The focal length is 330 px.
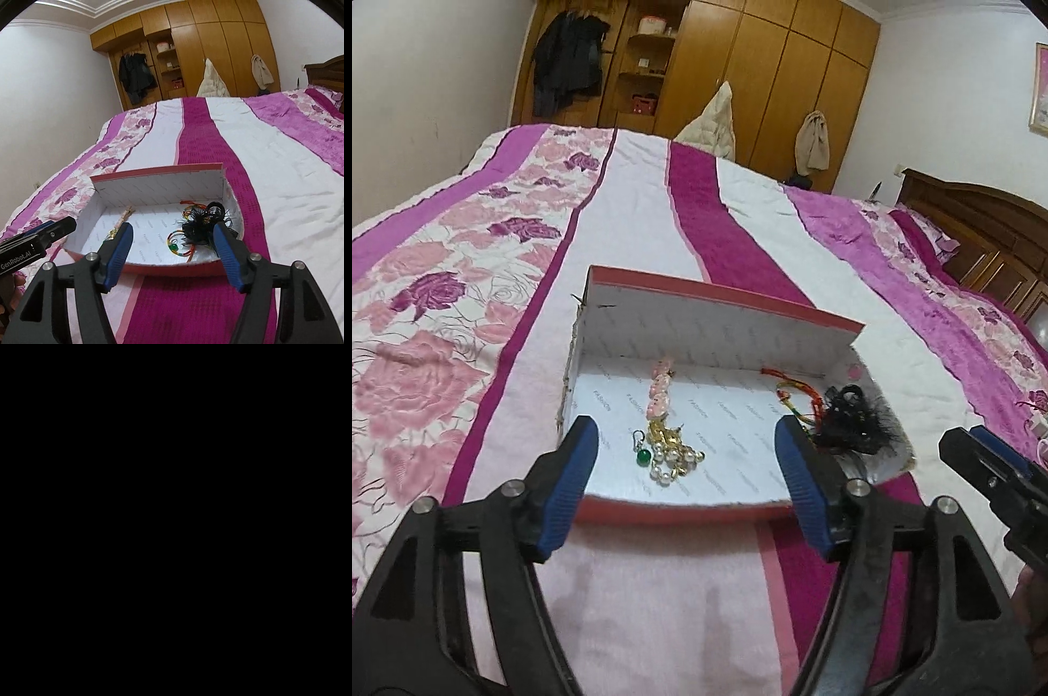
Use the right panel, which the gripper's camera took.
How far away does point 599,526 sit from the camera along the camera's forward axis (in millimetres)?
170

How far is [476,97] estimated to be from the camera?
4.690ft

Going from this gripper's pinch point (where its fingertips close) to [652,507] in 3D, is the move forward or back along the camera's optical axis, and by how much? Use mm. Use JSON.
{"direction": "forward", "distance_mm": 19}

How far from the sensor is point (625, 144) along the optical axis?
95.3cm

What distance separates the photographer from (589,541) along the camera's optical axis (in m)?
0.161

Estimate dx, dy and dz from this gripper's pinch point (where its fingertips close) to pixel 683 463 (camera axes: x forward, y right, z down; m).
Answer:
(0.093, -0.004, 0.050)

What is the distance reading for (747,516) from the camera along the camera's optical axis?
178mm

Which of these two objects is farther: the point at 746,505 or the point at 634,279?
the point at 634,279

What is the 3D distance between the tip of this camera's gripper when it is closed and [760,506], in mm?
77

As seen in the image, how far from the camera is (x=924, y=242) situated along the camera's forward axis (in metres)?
1.243

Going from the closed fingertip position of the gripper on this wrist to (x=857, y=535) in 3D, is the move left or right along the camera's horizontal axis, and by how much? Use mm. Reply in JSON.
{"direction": "right", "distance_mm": 42}

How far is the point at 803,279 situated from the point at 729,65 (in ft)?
7.438

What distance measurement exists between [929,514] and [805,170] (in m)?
2.788

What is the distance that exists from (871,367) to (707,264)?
0.948ft

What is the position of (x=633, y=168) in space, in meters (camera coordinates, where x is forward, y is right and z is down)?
(0.893, -0.202, -0.553)

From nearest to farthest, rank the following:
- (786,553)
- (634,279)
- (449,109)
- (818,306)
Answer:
(786,553), (634,279), (818,306), (449,109)

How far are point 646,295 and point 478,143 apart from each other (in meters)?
2.742

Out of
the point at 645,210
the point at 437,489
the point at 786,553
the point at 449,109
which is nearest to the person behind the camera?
the point at 437,489

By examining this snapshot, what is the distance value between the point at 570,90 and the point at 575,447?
121.89 inches

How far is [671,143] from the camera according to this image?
3.383 ft

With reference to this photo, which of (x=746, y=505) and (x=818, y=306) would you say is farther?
(x=818, y=306)

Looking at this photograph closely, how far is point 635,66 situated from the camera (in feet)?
6.558

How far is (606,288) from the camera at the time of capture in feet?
0.802

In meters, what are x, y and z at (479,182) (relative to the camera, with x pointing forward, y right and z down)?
(0.605, -0.541, -0.412)

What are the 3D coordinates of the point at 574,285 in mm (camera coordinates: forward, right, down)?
(355, -145, -72)

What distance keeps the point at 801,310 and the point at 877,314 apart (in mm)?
378
